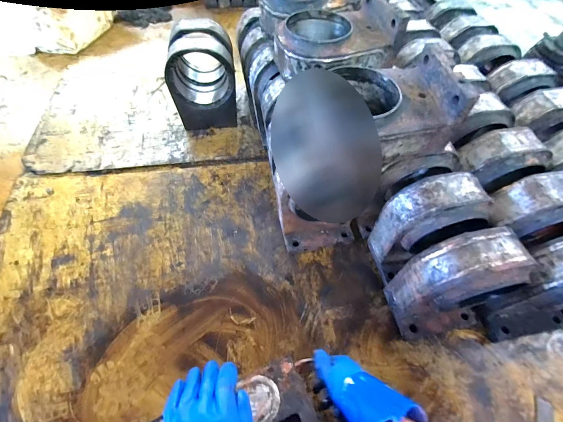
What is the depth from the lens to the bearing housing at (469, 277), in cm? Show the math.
Edge pixels: (392, 314), (529, 252)
True span parallel to the image plane: about 33.7 cm
Apparent span = sqrt((529 - 392)^2 + (314 - 252)^2) = 150 px
Focal length: about 290 px
Distance from the camera = focal length * true span / apparent span = 290 * 33.7 / 150 = 65.2 cm
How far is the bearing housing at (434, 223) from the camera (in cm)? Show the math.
Edge pixels: (370, 250), (482, 187)
True span parallel to the image plane: about 31.9 cm
Apparent span = sqrt((482 - 370)^2 + (250 - 187)^2) = 129 px
Distance from the camera = focal length * true span / apparent span = 290 * 31.9 / 129 = 71.7 cm
